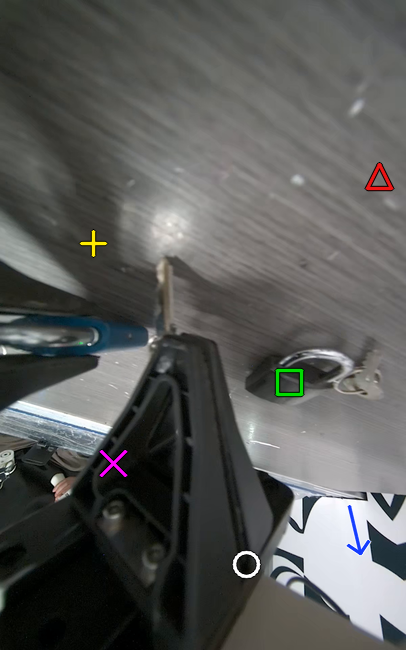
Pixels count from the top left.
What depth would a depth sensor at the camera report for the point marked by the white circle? 3.1 in.
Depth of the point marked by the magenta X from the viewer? 3.5 in.
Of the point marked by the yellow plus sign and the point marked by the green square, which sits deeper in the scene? The point marked by the green square.
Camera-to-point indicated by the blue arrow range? 17.1 in.
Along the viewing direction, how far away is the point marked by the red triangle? 2.0 in.
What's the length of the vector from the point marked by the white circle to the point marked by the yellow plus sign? 4.8 in.
